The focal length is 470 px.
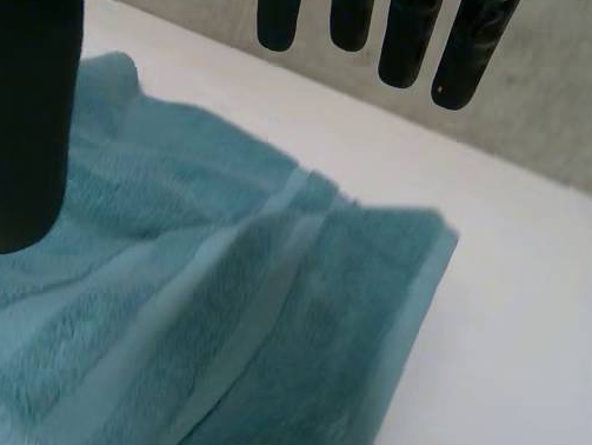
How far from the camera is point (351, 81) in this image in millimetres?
720

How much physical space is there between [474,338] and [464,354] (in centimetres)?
2.4

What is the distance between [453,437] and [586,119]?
533 millimetres

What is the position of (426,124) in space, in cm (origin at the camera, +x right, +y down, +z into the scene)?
(19.8, -15.0, 71.3)

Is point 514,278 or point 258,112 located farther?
point 258,112

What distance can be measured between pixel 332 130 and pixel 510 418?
404 millimetres

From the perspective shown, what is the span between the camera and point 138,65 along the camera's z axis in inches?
23.34

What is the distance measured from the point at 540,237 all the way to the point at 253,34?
20.07 inches

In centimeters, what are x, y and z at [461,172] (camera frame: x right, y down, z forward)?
(22.0, -6.7, 63.0)

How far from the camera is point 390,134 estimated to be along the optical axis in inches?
25.85

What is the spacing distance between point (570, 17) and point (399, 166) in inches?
11.38

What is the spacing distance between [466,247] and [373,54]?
0.353 metres

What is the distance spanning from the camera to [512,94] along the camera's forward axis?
0.657 metres

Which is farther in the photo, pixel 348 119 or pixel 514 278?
pixel 348 119

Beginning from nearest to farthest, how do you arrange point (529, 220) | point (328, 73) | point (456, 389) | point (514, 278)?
1. point (456, 389)
2. point (514, 278)
3. point (529, 220)
4. point (328, 73)

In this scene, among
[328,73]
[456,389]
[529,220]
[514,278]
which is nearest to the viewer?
[456,389]

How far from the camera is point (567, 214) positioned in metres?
0.608

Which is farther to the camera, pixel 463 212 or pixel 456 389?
pixel 463 212

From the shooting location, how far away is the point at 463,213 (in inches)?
21.28

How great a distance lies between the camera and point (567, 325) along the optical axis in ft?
1.339

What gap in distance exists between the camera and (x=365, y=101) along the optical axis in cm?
72.3

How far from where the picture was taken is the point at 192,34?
0.754 meters

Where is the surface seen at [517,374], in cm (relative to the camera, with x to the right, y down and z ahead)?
(15.7, 10.8, 34.7)
